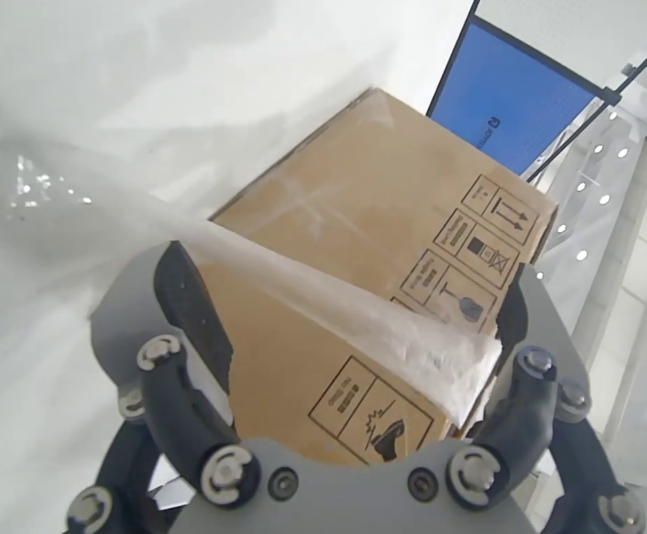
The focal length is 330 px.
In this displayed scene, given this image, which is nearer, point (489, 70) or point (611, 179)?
point (489, 70)

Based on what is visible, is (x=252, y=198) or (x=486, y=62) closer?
(x=252, y=198)

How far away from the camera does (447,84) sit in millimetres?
2383

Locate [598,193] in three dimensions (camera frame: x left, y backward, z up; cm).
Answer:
(-449.7, -488.3, 118.8)

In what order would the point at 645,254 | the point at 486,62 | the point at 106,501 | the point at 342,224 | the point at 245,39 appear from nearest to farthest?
1. the point at 106,501
2. the point at 245,39
3. the point at 342,224
4. the point at 486,62
5. the point at 645,254

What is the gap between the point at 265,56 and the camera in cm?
14.0

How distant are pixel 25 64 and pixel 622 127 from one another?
703.9cm

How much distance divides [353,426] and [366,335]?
40 millimetres

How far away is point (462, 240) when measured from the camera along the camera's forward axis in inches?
7.58

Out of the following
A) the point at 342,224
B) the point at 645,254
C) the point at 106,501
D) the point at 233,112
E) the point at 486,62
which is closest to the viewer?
the point at 106,501

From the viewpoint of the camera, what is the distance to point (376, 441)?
14.4cm

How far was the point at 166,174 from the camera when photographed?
14.0 centimetres

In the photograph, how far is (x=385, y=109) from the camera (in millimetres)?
232

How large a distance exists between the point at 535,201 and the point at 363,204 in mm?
121

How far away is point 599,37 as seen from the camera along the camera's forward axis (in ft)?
5.09

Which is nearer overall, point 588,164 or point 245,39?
point 245,39

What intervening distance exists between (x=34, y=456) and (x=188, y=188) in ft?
0.57

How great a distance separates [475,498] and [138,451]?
0.244 feet

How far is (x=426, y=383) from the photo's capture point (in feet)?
0.51

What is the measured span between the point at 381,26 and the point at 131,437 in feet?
0.80

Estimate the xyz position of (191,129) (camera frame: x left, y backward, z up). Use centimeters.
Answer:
(5.4, -13.5, 5.6)

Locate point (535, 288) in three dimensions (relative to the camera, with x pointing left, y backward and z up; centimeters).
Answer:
(-6.9, -10.2, -0.7)

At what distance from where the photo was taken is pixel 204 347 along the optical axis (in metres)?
0.10
